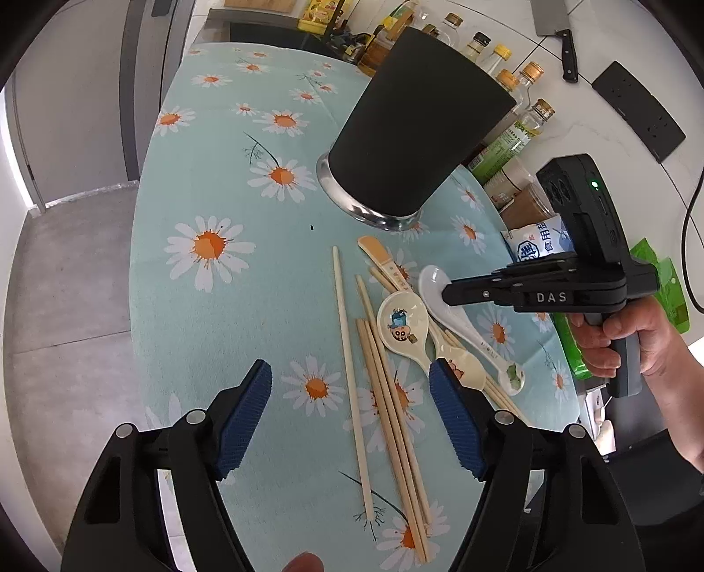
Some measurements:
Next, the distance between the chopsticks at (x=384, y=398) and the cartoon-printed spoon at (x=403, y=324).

~2.3 inches

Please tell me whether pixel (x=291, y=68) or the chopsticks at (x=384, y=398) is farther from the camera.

Farther: pixel (x=291, y=68)

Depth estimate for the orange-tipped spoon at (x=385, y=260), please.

Roughly 8.6 inches from the viewpoint.

